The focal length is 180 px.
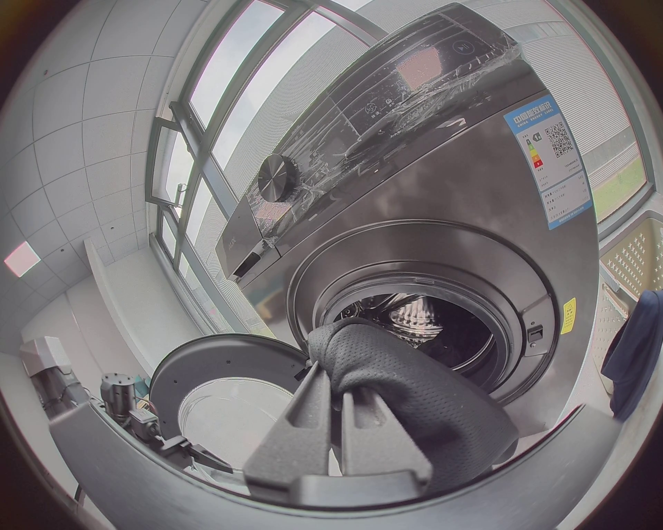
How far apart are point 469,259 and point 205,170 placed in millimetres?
1848

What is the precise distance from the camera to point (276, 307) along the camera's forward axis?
0.35 metres

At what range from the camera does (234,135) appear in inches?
44.14

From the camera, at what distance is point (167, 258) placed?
2.79 meters

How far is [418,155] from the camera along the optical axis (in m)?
0.13

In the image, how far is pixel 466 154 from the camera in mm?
114

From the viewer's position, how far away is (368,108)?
0.13m

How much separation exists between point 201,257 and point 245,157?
1771mm

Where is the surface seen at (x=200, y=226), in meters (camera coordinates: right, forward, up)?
(-1.613, 1.871, 0.468)

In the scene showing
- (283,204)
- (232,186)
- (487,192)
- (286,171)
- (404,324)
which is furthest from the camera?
(232,186)

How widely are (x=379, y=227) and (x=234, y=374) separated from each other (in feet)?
1.19

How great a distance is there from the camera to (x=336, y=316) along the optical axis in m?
0.28

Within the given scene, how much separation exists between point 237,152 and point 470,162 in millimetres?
1589

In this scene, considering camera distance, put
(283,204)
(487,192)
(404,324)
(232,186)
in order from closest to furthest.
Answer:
(487,192)
(283,204)
(404,324)
(232,186)

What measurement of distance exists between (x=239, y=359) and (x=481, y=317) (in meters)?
0.39

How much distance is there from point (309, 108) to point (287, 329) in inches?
15.33

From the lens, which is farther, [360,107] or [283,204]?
[283,204]

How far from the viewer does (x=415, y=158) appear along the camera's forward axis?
136 mm

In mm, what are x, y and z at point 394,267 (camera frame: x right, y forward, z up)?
(73, 205, -4)

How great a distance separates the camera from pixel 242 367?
0.967ft

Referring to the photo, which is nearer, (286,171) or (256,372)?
(286,171)

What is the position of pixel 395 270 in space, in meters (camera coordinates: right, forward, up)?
(0.075, 0.206, -0.008)
